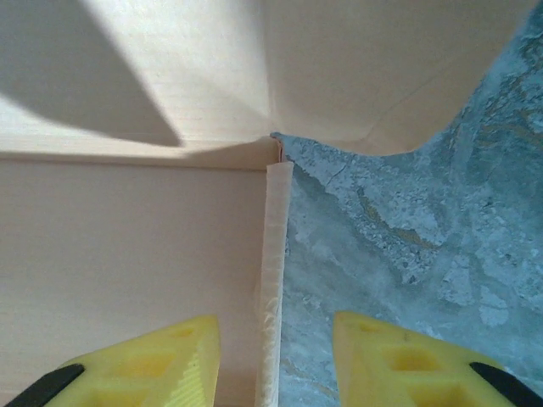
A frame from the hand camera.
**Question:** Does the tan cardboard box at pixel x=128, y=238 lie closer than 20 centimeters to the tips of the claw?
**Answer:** Yes.

